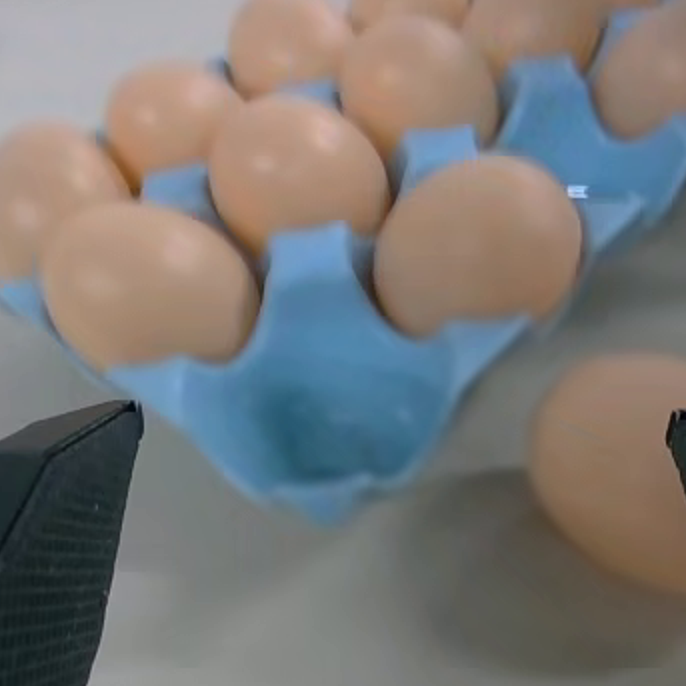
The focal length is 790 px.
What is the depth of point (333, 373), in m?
0.158
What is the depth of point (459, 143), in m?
0.182
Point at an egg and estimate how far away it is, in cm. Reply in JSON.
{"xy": [483, 245], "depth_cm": 15.0}
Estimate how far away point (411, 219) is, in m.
0.160
